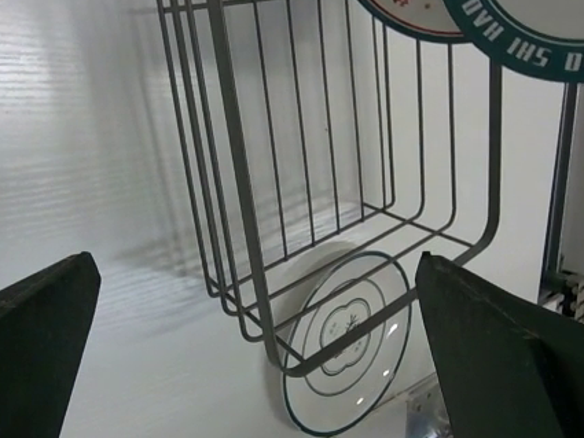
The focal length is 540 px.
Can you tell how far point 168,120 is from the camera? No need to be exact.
14 in
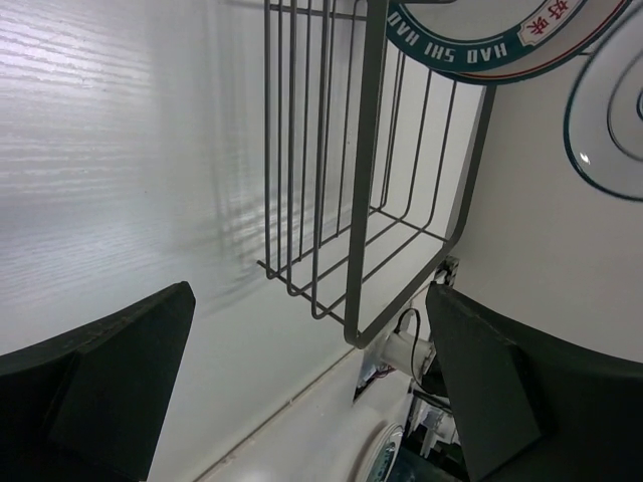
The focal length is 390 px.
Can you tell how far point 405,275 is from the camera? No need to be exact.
27 in
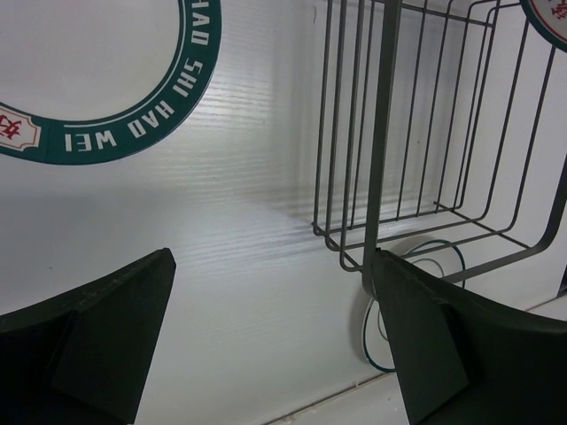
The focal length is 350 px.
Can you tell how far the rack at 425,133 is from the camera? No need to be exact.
14 in
